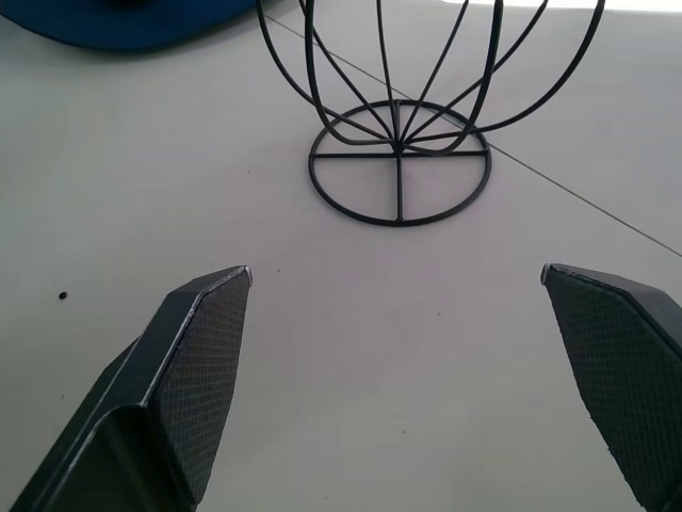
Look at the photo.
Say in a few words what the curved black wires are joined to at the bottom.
A round black wire base
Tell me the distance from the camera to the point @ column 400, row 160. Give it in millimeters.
Approx. 280 millimetres.
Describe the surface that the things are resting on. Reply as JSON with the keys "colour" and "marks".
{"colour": "white or pale grey", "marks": "a thin dark diagonal line and a few small dark specks"}
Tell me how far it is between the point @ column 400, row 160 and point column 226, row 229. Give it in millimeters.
Approx. 122 millimetres.
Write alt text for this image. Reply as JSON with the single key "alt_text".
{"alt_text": "A black wire object with a round base on a pale surface, with part of a blue object at the top left and two dark gripper fingers in the foreground."}
